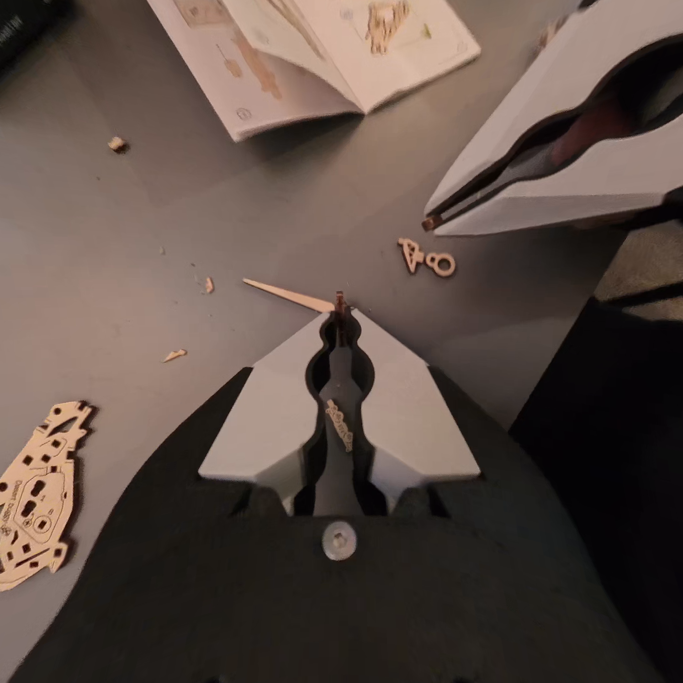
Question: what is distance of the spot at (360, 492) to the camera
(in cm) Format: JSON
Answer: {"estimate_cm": 15.3}

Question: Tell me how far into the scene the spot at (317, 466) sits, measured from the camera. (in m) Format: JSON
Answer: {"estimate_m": 0.075}

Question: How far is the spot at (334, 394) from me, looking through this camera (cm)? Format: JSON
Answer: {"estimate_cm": 15.9}

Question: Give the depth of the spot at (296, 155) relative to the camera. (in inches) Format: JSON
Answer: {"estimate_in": 6.8}

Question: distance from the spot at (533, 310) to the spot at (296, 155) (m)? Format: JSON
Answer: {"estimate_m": 0.170}

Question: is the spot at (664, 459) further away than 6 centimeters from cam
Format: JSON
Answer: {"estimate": true}

